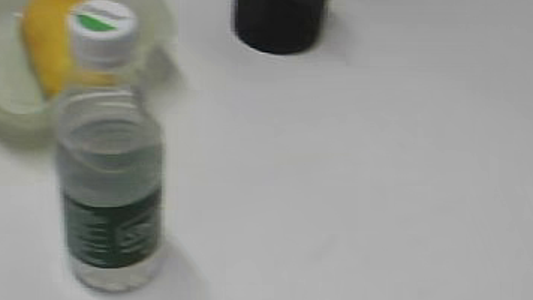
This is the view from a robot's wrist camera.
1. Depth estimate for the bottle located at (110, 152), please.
0.358 m.
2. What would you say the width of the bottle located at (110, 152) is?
0.052 m.
